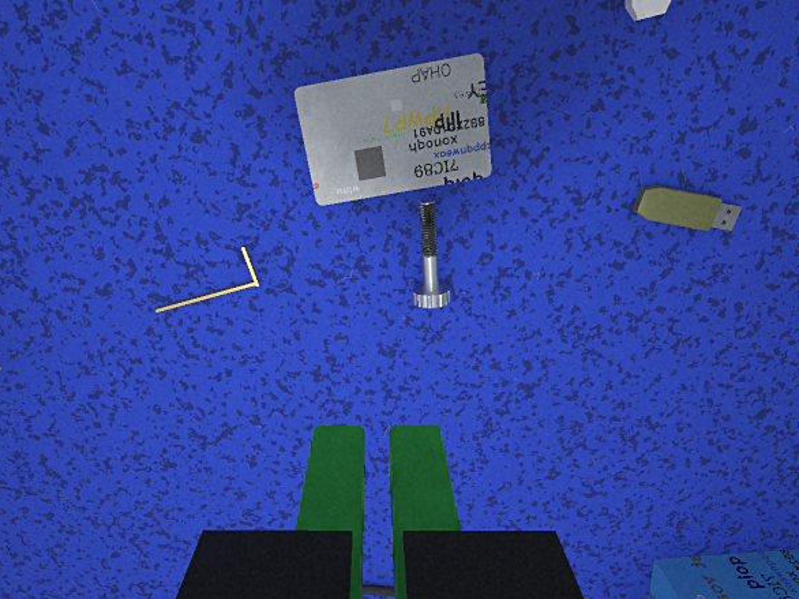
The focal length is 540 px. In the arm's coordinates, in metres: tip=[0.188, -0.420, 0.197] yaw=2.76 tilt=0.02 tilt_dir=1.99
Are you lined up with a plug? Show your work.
Plug: pixel (685, 209)
Going straight down, the gripper lands at: (369, 214)
Offset right in the picture ≈ 0.151 m
Offset up in the picture ≈ 0.002 m
Picture right, in the arm's axes = (cos(yaw), sin(yaw)) = (cos(2.76), sin(2.76)) = (-0.928, 0.372)
Picture up, in the arm's axes = (-sin(yaw), cos(yaw)) = (-0.372, -0.928)
Move = offset right · picture right + offset up · picture up = 0.151 · (-0.928, 0.372) + 0.002 · (-0.372, -0.928) = (-0.141, 0.054) m
Target = tip + move = (0.188, -0.420) + (-0.141, 0.054) = (0.047, -0.366) m
Distance to move = √((-0.141)² + 0.054²) = 0.151 m
Lined up (within 0.02 m)? 0.151 ≥ 0.02, so no
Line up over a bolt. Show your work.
Bolt: pixel (430, 284)
Going straight down, the gripper lands at: (369, 214)
Offset right in the picture ≈ 0.029 m
Offset up in the picture ≈ -0.032 m
Picture right, in the arm's axes = (cos(yaw), sin(yaw)) = (cos(2.76), sin(2.76)) = (-0.928, 0.372)
Picture up, in the arm's axes = (-sin(yaw), cos(yaw)) = (-0.372, -0.928)
Move = offset right · picture right + offset up · picture up = 0.029 · (-0.928, 0.372) + (-0.032) · (-0.372, -0.928) = (-0.015, 0.040) m
Target = tip + move = (0.188, -0.420) + (-0.015, 0.040) = (0.173, -0.380) m
Distance to move = √((-0.015)² + 0.040²) = 0.043 m
Lined up before the move (within 0.02 m)? 0.043 ≥ 0.02, so no
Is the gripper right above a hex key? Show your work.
Hex key: pixel (218, 292)
Going straight down, the gripper lands at: (369, 214)
Offset right in the picture ≈ -0.080 m
Offset up in the picture ≈ -0.039 m
Picture right, in the arm's axes = (cos(yaw), sin(yaw)) = (cos(2.76), sin(2.76)) = (-0.928, 0.372)
Picture up, in the arm's axes = (-sin(yaw), cos(yaw)) = (-0.372, -0.928)
Move = offset right · picture right + offset up · picture up = -0.080 · (-0.928, 0.372) + (-0.039) · (-0.372, -0.928) = (0.089, 0.006) m
Target = tip + move = (0.188, -0.420) + (0.089, 0.006) = (0.277, -0.414) m
Distance to move = √(0.089² + 0.006²) = 0.089 m
Lined up (within 0.02 m)? 0.089 ≥ 0.02, so no
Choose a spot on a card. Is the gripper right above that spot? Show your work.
Card: pixel (396, 130)
Going straight down, the gripper lands at: (369, 214)
Offset right in the picture ≈ 0.012 m
Offset up in the picture ≈ 0.039 m
Picture right, in the arm's axes = (cos(yaw), sin(yaw)) = (cos(2.76), sin(2.76)) = (-0.928, 0.372)
Picture up, in the arm's axes = (-sin(yaw), cos(yaw)) = (-0.372, -0.928)
Move = offset right · picture right + offset up · picture up = 0.012 · (-0.928, 0.372) + 0.039 · (-0.372, -0.928) = (-0.026, -0.032) m
Target = tip + move = (0.188, -0.420) + (-0.026, -0.032) = (0.162, -0.452) m
Distance to move = √((-0.026)² + (-0.032)²) = 0.041 m
Lined up (within 0.02 m)? 0.041 ≥ 0.02, so no
